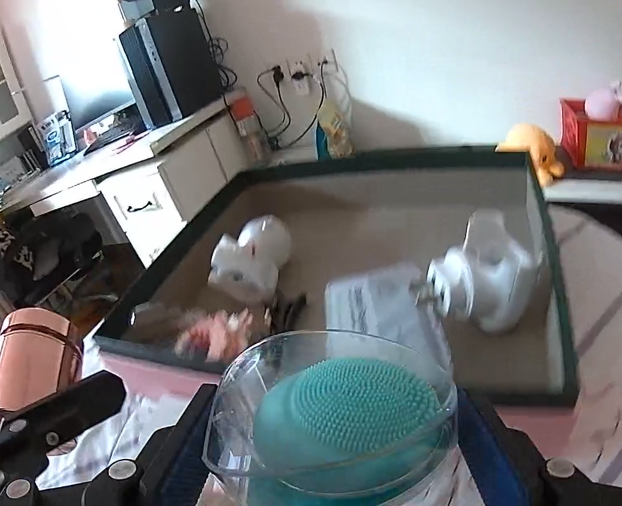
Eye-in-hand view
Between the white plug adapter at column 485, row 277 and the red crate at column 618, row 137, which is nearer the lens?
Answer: white plug adapter
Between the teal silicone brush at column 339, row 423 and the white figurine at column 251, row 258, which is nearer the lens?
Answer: teal silicone brush
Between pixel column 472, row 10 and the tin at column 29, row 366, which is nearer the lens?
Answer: tin at column 29, row 366
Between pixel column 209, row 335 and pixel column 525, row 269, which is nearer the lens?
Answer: pixel column 525, row 269
